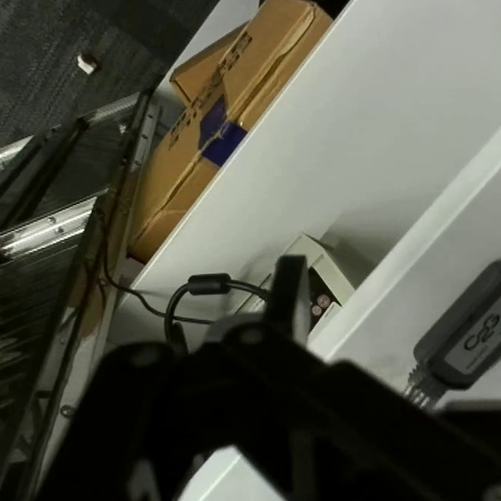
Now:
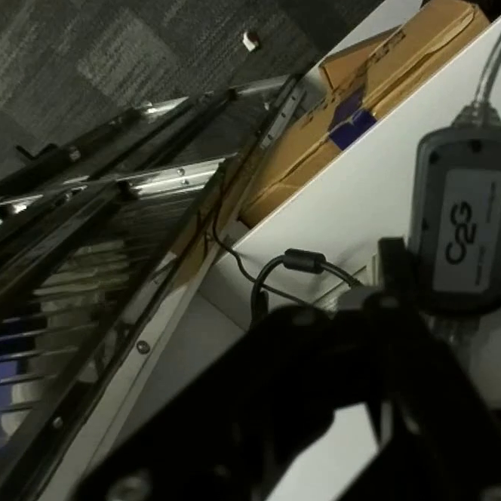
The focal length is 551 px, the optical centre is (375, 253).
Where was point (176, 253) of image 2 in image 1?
[74, 307]
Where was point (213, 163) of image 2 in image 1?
[85, 204]
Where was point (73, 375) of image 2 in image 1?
[3, 459]
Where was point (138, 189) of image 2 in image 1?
[8, 248]
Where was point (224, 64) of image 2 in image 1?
[64, 93]
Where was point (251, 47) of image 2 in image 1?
[89, 69]
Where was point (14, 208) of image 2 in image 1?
out of view
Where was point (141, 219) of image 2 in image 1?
[23, 280]
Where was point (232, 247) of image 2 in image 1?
[130, 287]
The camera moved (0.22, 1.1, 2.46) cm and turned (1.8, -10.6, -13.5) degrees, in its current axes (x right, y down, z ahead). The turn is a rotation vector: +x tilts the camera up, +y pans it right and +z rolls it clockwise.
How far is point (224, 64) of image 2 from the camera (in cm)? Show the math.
In image 1: (64, 93)
Lens distortion: small
Corrected for the turn = (64, 93) rotated by (-1.8, 10.6, 13.5) degrees = (227, 72)
Parallax in y = 72 - 64 = 8 px, too small to triangulate
Depth ≈ 147.8 cm
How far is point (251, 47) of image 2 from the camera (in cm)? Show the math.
In image 1: (89, 69)
Lens distortion: small
Corrected for the turn = (89, 69) rotated by (-1.8, 10.6, 13.5) degrees = (253, 54)
Parallax in y = 54 - 47 = 7 px, too small to triangulate
Depth ≈ 145.5 cm
